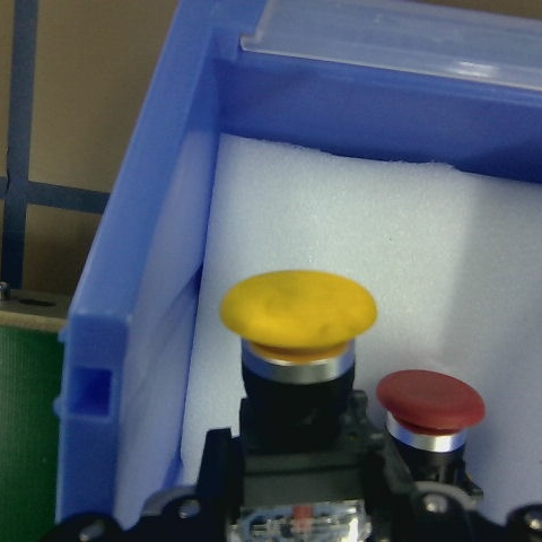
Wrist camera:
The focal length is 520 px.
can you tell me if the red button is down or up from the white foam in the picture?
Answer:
down
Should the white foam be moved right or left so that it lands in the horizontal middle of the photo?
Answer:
left
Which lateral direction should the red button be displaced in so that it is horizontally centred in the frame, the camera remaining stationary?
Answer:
left
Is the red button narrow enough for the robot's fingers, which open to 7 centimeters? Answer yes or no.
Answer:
yes
